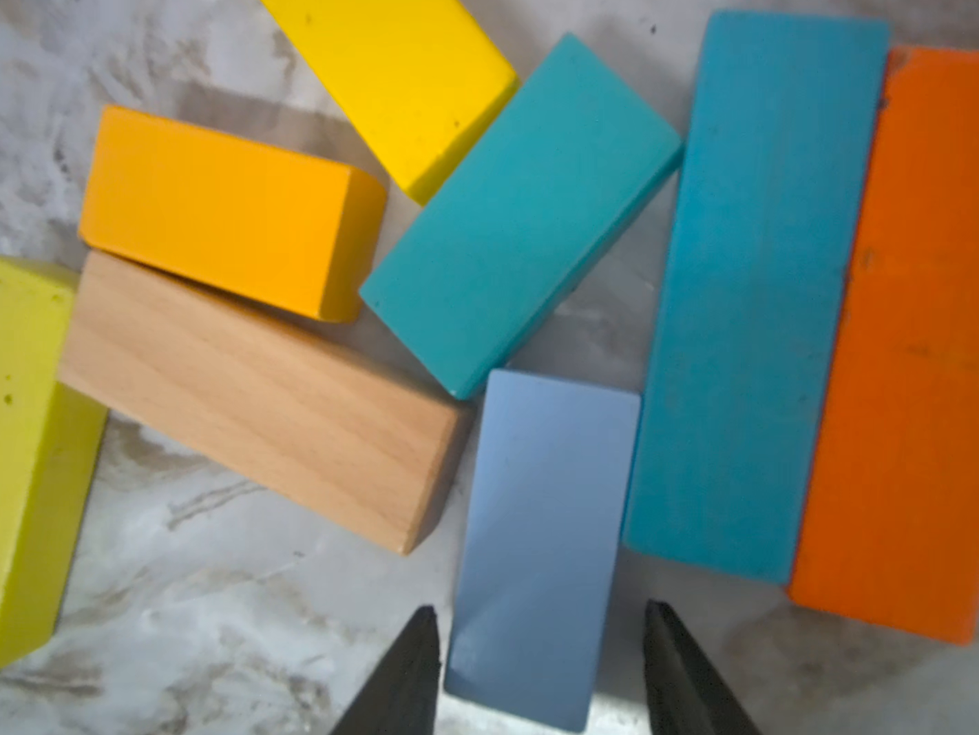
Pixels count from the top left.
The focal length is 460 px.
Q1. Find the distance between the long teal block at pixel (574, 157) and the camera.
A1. 82 millimetres.

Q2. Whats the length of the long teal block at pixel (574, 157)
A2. 59 millimetres.

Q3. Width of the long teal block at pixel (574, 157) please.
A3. 30 millimetres.

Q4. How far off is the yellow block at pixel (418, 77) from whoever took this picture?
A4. 87 millimetres.

